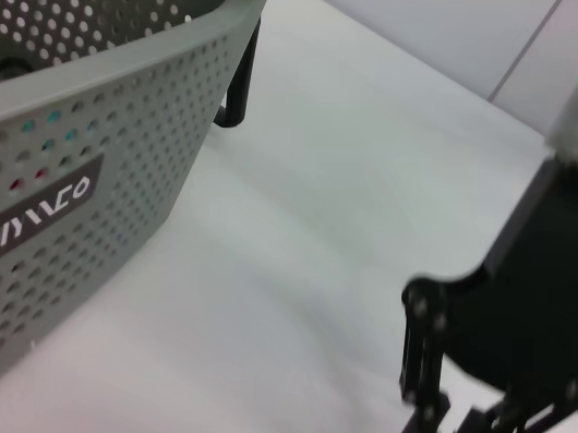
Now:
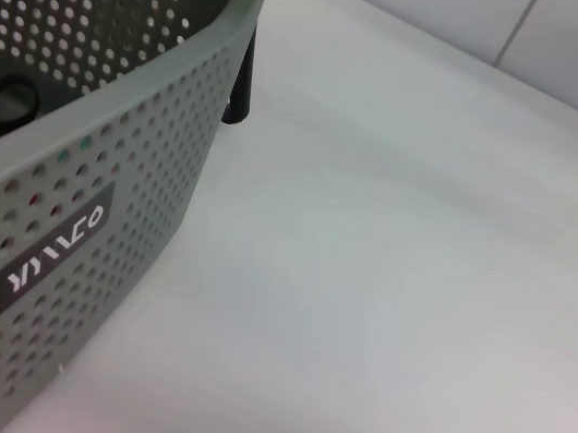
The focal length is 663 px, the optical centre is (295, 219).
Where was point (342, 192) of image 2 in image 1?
[331, 204]
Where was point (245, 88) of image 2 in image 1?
[242, 94]
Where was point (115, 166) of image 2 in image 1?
[105, 138]
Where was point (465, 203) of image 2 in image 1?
[451, 226]
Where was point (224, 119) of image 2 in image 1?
[218, 120]
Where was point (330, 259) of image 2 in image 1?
[314, 266]
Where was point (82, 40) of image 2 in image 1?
[84, 30]
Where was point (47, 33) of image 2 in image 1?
[50, 20]
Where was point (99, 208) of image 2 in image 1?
[86, 180]
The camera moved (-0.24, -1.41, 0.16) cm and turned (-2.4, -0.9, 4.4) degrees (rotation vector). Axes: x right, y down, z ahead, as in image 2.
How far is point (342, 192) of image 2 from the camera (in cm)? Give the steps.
Same point in image 1: (331, 204)
Lens distortion: small
With the camera's turn undone = (331, 204) rotated by (2.4, 0.9, -4.4) degrees = (339, 173)
Shift in y = 173 - 192 = -19 px
Pixels from centre = 173 - 219 = -46 px
Depth = (focal length * move down - pixels from centre * move ahead) / shift = (663 * (-1.41) - (-46) * 0.16) / (-19) = (-934.83 - (-7.36)) / (-19) = -927.47 / (-19) = 48.8 cm
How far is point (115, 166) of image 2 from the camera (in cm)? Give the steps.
Same point in image 1: (105, 138)
Lens distortion: small
With the camera's turn undone = (105, 138) rotated by (2.4, 0.9, -4.4) degrees = (108, 125)
Shift in y = 125 - 166 = -41 px
Pixels from centre = 125 - 219 = -94 px
Depth = (focal length * move down - pixels from centre * move ahead) / shift = (663 * (-1.41) - (-94) * 0.16) / (-41) = (-934.83 - (-15.04)) / (-41) = -919.79 / (-41) = 22.4 cm
